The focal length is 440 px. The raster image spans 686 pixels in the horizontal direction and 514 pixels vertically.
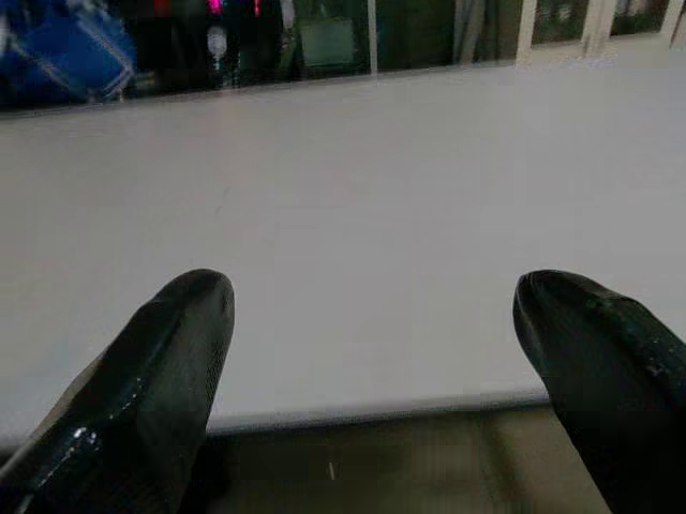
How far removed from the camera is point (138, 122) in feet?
2.398

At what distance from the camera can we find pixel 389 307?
23.6 cm

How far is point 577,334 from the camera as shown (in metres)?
0.078

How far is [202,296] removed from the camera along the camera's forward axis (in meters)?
0.085

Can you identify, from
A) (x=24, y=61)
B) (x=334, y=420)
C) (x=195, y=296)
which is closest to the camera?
(x=195, y=296)

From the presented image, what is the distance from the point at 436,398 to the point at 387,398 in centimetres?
2.2

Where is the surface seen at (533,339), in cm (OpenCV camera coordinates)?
(4.3, 1.9, 9.5)

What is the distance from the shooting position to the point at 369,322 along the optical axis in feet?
0.748

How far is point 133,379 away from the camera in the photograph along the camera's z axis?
0.202 ft

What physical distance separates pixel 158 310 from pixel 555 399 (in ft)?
0.264

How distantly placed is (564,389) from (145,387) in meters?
0.075

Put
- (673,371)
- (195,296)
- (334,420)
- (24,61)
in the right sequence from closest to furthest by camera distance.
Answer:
1. (673,371)
2. (195,296)
3. (334,420)
4. (24,61)

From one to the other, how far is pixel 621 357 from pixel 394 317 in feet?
0.540

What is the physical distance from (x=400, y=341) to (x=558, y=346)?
0.134 metres

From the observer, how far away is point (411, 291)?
0.246 metres

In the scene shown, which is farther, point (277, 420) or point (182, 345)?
point (277, 420)

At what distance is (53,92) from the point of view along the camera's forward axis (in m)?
0.829

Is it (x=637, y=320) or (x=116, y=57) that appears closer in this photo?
(x=637, y=320)

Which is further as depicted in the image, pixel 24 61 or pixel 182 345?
pixel 24 61

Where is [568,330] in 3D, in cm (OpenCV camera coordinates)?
(4.3, 1.5, 8.1)

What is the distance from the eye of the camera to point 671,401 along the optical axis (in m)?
0.059

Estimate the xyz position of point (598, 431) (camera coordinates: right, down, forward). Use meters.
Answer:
(0.044, 0.031, 0.074)
